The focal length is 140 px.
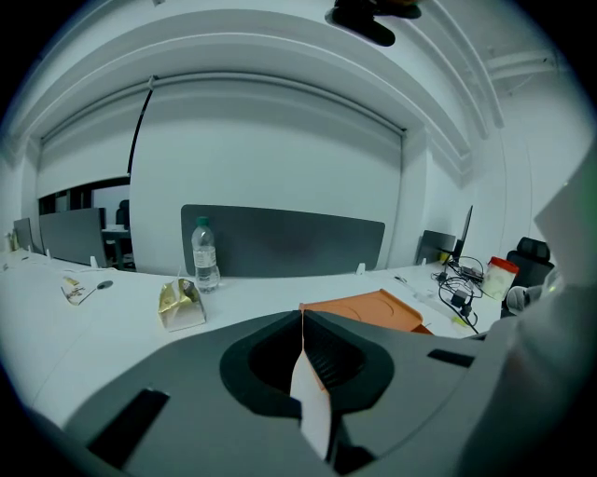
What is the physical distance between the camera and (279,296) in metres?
0.42

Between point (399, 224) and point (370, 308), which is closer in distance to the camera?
point (370, 308)

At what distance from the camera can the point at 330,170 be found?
30.27 inches

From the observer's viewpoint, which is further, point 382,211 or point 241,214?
point 382,211

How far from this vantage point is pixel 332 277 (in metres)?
0.59

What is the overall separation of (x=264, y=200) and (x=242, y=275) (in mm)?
399

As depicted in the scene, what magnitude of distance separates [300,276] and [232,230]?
1.014 ft

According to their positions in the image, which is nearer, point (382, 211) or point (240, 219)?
point (240, 219)

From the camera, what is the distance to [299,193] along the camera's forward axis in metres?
0.75

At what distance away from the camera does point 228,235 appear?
1.417ft

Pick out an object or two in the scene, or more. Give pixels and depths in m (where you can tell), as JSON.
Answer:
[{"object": "box", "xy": [374, 311], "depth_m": 0.284}, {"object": "water bottle", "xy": [205, 254]}]

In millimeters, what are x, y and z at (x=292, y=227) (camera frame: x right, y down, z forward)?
(-28, -44, 490)

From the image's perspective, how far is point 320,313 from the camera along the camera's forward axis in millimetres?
95

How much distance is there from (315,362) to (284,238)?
42.4cm

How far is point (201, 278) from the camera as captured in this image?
36.3cm

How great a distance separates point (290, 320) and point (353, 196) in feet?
2.94

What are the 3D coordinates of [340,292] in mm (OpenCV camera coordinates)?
(144, 185, 478)

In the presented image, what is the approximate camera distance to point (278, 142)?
0.66m
